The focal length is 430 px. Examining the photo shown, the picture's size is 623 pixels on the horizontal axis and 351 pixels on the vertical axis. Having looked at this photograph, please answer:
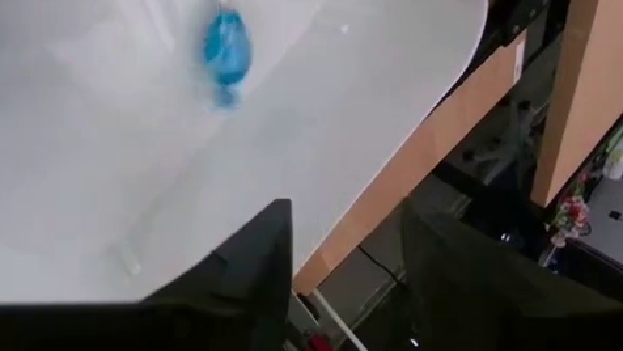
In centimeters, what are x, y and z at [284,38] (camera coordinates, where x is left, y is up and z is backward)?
(1.3, 6.5, -19.9)

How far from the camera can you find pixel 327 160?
174mm

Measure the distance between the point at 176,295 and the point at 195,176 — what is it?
144 mm

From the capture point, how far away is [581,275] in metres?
1.55

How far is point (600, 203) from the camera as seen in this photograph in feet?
4.86

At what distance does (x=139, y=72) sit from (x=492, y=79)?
0.31 metres

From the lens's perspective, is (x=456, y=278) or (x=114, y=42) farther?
(x=114, y=42)

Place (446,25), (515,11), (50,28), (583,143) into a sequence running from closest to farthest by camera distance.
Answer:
1. (50,28)
2. (446,25)
3. (515,11)
4. (583,143)

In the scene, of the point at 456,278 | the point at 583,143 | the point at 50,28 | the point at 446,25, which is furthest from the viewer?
the point at 583,143

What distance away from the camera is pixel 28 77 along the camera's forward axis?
5.39 inches

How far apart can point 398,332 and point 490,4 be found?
245.6cm

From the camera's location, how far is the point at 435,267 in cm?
8.5

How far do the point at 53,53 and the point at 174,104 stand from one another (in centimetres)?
5.1

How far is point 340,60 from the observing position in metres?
0.19

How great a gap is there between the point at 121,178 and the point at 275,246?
12.3 centimetres

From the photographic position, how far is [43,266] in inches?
6.91

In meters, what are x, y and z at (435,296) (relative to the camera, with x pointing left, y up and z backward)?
(-0.025, -0.025, -0.088)

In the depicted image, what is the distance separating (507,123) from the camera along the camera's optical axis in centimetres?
193.6

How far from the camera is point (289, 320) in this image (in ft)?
1.01

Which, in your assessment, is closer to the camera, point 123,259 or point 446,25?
point 446,25

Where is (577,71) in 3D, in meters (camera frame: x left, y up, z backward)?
(-0.295, 0.116, -0.466)

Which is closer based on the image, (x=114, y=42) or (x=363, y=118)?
(x=114, y=42)

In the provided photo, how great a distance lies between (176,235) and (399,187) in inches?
8.26
